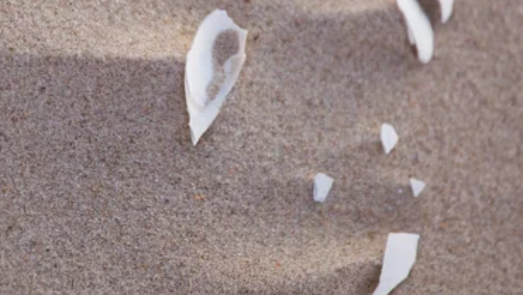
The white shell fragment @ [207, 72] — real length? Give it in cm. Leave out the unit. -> 3
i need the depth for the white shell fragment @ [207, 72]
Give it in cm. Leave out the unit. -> 28
